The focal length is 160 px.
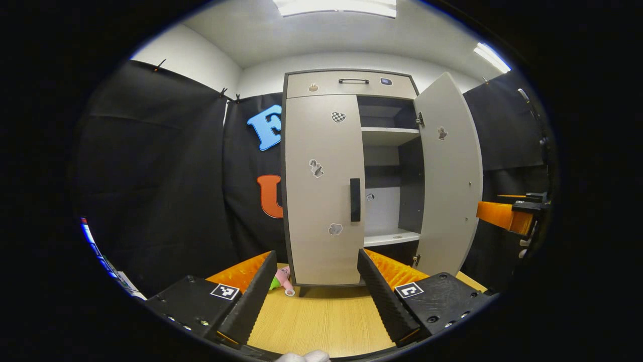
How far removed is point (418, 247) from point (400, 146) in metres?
0.518

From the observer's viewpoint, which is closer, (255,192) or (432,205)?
(432,205)

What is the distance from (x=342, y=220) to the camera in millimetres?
489

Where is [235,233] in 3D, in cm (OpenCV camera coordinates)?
(-58.7, 39.6, 96.2)

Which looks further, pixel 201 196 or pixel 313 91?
pixel 201 196

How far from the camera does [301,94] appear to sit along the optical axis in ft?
1.575

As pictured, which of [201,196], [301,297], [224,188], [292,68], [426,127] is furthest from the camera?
[292,68]

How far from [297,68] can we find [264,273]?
5.618 ft

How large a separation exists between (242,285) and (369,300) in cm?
74.8

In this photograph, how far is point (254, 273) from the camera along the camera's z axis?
97 millimetres

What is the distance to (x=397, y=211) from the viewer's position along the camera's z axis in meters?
0.745

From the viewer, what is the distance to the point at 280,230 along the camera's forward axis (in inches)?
38.85

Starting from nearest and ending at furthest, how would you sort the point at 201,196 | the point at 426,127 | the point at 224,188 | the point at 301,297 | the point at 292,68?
the point at 426,127, the point at 301,297, the point at 201,196, the point at 224,188, the point at 292,68

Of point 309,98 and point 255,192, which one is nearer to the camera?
point 309,98

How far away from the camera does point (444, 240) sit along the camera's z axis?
33.9cm

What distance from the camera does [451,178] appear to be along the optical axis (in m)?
0.327

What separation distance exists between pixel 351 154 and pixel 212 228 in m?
0.897

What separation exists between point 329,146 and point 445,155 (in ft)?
1.159

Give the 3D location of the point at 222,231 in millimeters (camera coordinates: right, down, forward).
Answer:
(-616, 344, 850)

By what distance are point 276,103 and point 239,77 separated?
3.039 feet

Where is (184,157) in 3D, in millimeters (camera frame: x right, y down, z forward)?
(-728, -158, 631)

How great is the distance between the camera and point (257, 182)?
969mm

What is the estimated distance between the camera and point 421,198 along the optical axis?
1.689 ft
